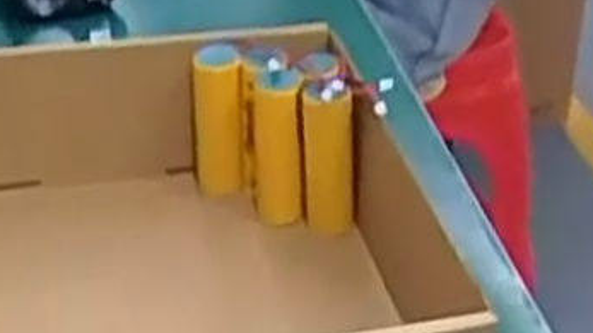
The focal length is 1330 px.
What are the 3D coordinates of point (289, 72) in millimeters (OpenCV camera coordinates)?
(-3, -42, 590)

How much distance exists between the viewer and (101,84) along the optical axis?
0.611 metres

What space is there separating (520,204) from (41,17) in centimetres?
86.7

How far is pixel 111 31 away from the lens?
812 mm

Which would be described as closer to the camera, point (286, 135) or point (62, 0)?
point (286, 135)

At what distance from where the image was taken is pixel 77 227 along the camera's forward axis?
652mm

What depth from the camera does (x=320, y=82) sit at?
0.581 meters

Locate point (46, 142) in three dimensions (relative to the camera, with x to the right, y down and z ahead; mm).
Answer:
(-116, -11, 621)

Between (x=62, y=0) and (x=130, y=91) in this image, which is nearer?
(x=130, y=91)

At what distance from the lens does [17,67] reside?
597 mm

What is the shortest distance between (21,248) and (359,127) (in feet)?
0.600

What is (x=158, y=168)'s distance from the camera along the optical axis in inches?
25.59

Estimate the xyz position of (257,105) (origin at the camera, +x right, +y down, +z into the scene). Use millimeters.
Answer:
(-17, -27, 592)

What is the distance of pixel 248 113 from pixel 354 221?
69mm

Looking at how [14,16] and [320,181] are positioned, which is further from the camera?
[14,16]

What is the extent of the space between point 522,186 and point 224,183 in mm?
955

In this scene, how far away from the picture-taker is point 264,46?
0.615m

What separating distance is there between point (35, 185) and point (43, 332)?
82mm

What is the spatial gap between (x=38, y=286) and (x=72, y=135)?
0.281 ft

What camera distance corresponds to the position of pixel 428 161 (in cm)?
57.9

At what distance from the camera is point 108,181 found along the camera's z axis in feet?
2.102
